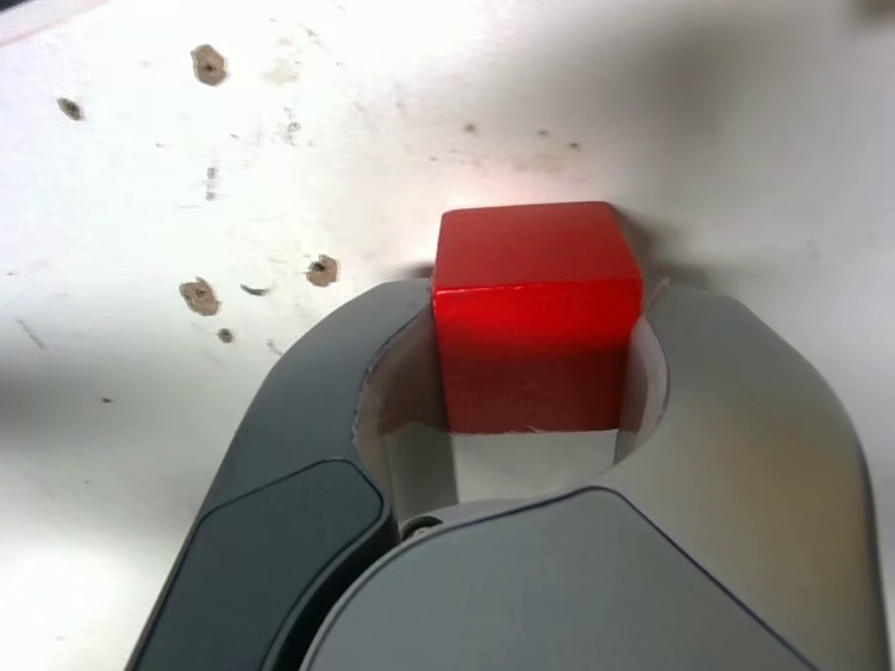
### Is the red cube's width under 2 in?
yes

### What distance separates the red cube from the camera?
4.0 in

